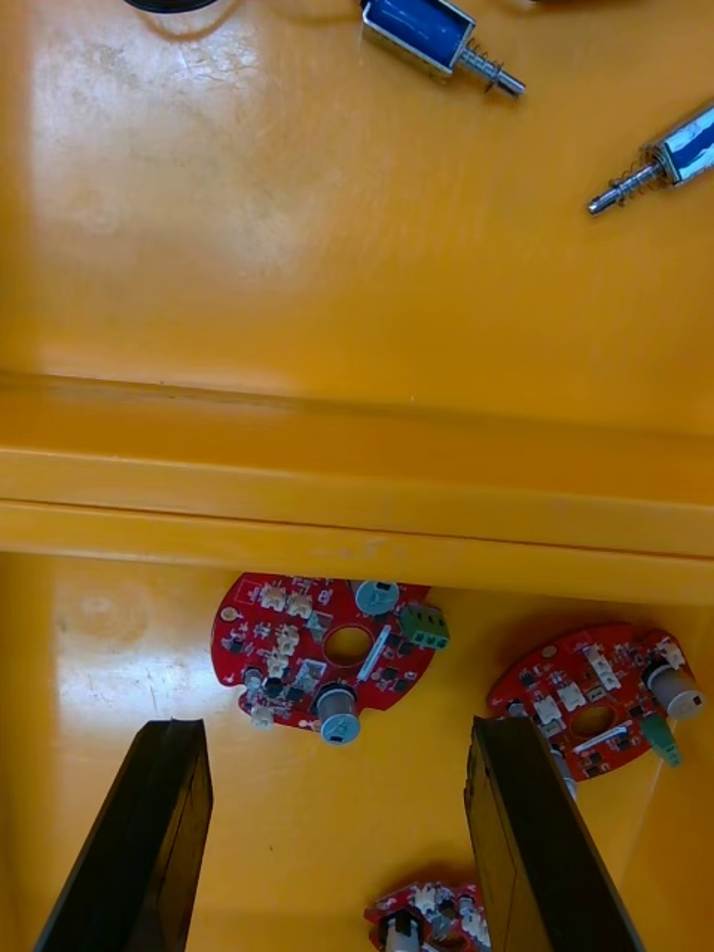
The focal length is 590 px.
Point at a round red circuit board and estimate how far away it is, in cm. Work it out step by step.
Location: (268, 626)
Edges: (211, 645), (429, 662)
Span in pixels = sqrt((429 - 211)^2 + (662 - 645)^2) = 219 px
Actual span ≈ 8.9 cm
Depth = focal length * actual span / span in pixels = 590 * 8.9 / 219 = 24.0 cm
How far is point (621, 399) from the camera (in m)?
0.213
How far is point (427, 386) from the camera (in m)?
0.211
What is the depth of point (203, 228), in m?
0.194
